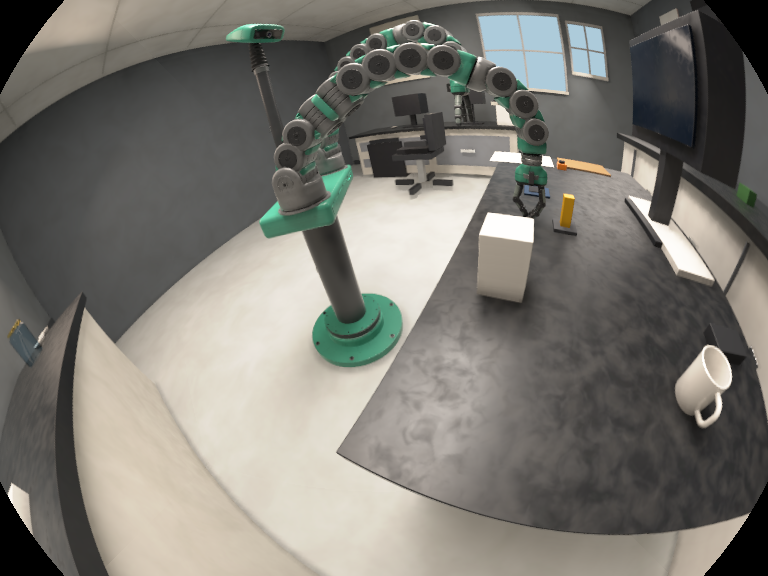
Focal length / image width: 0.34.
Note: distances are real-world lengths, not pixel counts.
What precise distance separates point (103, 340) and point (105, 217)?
6.318 feet

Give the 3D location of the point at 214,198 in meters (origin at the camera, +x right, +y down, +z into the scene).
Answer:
(-2.333, -1.232, 2.894)

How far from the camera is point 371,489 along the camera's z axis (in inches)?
31.71

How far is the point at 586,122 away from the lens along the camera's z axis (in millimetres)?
2576

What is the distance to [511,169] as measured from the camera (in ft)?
3.48

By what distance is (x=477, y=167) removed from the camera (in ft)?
10.42

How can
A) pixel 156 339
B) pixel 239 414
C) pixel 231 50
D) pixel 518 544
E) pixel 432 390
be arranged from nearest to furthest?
1. pixel 432 390
2. pixel 518 544
3. pixel 239 414
4. pixel 156 339
5. pixel 231 50

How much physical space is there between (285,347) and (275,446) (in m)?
0.63

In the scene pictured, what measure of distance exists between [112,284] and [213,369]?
2144 mm

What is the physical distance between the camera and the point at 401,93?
149.20 inches

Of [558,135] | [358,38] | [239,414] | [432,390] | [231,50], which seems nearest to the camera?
[432,390]

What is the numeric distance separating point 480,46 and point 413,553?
536.0 cm

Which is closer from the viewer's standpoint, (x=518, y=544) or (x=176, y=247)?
(x=518, y=544)

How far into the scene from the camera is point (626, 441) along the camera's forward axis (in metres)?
0.19

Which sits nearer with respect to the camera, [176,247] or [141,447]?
[141,447]

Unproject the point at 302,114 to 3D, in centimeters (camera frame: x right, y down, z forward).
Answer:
(-22.3, -47.4, 57.5)

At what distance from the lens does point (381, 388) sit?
0.36 m

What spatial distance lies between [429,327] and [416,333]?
0.03m

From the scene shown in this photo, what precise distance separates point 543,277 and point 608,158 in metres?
4.50

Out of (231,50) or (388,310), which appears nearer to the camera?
(388,310)

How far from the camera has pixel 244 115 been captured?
286.1 cm

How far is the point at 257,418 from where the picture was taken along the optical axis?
1.12 m

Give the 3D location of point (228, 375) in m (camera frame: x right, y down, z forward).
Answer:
(-0.983, 0.553, 1.371)
